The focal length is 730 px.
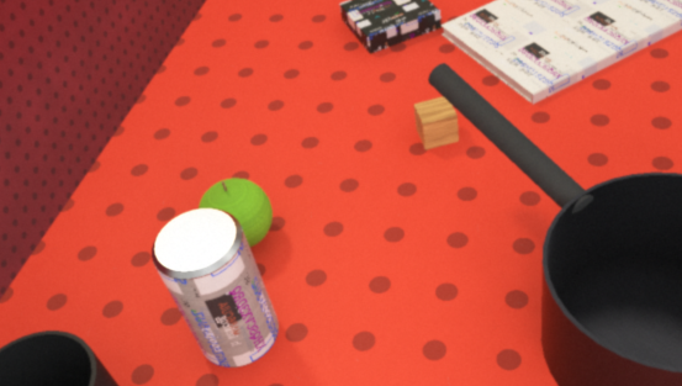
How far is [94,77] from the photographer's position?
3.520 feet

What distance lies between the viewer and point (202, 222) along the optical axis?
1.750 ft

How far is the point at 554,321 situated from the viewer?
484 millimetres

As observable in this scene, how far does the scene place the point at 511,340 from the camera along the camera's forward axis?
56.0 centimetres

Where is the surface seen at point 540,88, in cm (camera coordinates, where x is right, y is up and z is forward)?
(20.5, 10.7, 75.0)

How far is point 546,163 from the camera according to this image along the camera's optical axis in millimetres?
548

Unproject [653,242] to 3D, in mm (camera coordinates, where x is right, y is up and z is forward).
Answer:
(250, -39, 577)

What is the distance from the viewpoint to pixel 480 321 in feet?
1.896

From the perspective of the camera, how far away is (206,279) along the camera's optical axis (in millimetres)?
505

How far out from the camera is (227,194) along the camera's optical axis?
0.642 m

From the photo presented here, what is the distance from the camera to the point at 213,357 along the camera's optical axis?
57.6 centimetres

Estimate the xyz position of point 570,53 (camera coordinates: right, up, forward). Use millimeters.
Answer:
(245, 149, 783)
